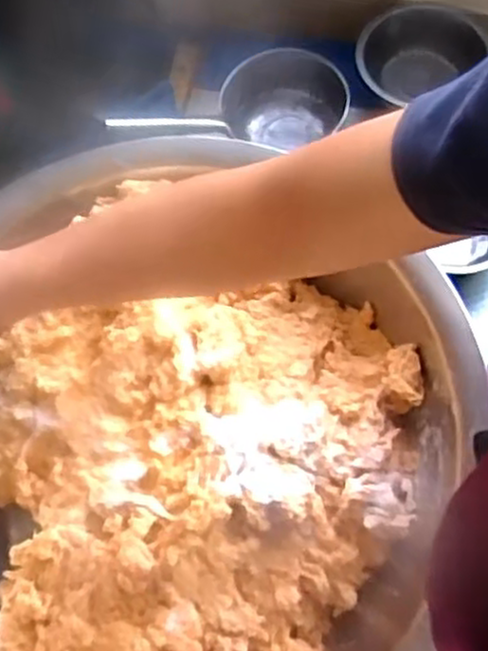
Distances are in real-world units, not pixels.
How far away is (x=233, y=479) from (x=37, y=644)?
0.17 meters

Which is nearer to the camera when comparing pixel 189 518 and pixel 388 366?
pixel 189 518

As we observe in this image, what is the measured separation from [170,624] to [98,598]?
5.1 centimetres

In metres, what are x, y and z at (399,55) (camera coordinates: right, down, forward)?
(0.215, -0.373, 0.981)

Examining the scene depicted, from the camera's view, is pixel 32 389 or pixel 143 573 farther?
pixel 32 389

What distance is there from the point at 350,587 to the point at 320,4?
764mm

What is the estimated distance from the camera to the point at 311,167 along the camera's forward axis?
0.38 metres

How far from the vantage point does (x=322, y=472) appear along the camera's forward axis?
1.942ft

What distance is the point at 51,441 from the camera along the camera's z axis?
601 mm

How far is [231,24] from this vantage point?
101.6cm

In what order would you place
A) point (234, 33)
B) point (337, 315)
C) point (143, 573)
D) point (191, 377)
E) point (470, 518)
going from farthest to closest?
point (234, 33) > point (337, 315) > point (191, 377) > point (143, 573) > point (470, 518)

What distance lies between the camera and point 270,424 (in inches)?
23.45

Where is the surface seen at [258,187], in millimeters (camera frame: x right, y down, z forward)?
(8, -75, 396)

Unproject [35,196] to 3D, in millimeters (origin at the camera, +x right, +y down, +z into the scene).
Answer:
(-170, -107, 613)

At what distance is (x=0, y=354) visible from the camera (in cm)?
62.3

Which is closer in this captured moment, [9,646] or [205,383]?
[9,646]

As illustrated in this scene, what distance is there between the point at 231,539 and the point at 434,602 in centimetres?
23.4

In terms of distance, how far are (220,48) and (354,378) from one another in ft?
2.02

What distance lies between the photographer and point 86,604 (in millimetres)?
540

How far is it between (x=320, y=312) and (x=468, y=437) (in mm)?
168

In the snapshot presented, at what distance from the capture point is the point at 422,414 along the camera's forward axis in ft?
1.97

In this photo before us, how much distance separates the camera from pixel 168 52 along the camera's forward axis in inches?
40.18

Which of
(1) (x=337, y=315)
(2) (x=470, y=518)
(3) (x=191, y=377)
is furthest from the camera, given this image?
(1) (x=337, y=315)
